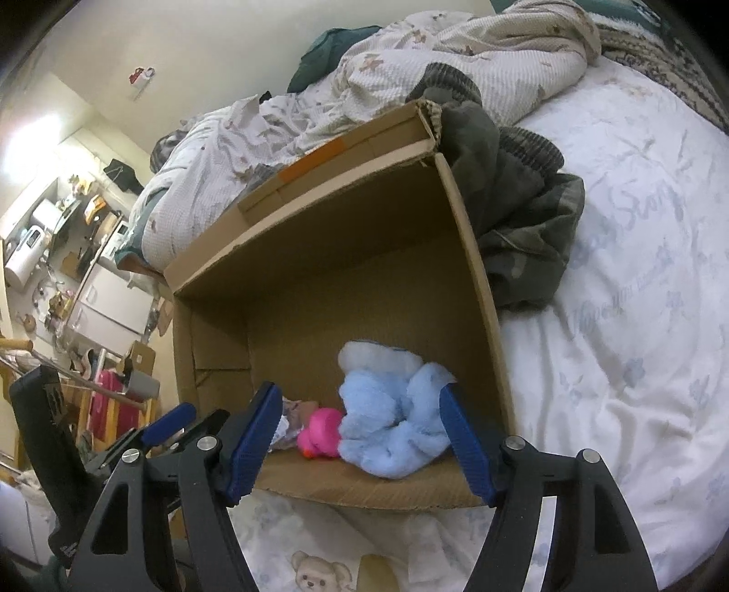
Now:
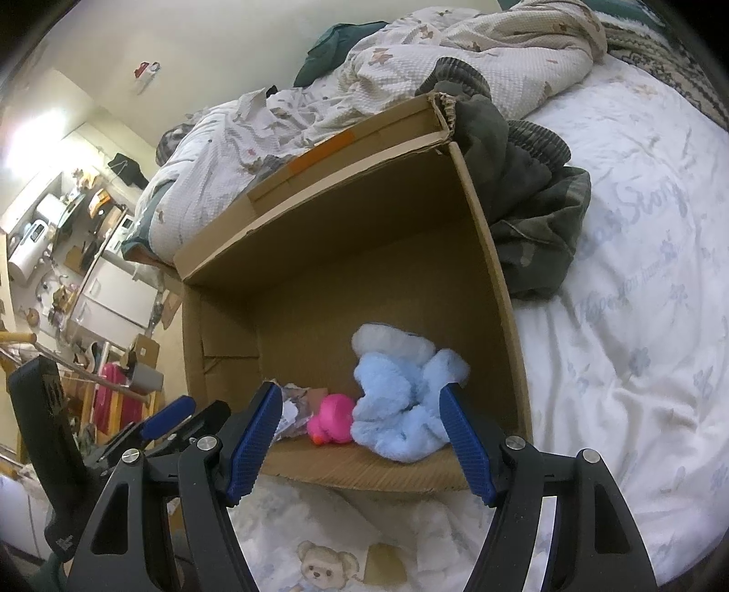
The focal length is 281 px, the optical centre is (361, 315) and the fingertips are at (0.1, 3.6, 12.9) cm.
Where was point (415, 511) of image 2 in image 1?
[405, 525]
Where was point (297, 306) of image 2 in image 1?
[287, 319]
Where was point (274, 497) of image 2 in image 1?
[267, 509]
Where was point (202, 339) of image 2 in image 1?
[194, 353]
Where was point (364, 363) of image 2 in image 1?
[348, 381]
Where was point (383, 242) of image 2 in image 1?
[373, 255]
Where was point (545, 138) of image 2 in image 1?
[537, 145]
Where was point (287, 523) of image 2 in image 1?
[281, 534]
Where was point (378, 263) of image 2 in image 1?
[367, 276]
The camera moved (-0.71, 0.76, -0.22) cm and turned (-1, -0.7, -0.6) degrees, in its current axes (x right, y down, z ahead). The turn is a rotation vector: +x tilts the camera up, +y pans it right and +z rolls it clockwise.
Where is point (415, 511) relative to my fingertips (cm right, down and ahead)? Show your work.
In image 1: (405, 525)
Lens distortion: too large to triangulate
Depth ≈ 18.5 cm
Right of the camera ≈ 4.3 cm
Down from the camera ≈ 16.0 cm
Offset = (right, down, depth) − fingertips = (4.3, 16.0, 18.5) − (0.1, 3.6, 12.9) = (4.2, 12.4, 5.6) cm
Between the fingers? no
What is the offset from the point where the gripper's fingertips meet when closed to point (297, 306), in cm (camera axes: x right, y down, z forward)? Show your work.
In image 1: (287, 319)
Lens distortion: small
With the camera's turn undone = (287, 319) rotated by (1, 0.7, 0.6) degrees = (291, 313)
Parallax in y = 313 − 306 = 7 px, too small to triangulate
Depth ≈ 30.6 cm
Right of the camera ≈ -7.2 cm
Down from the camera ≈ -1.0 cm
Offset = (right, down, depth) − fingertips = (-7.2, -1.0, 30.6) − (0.1, 3.6, 12.9) = (-7.3, -4.6, 17.7) cm
Between the fingers? no
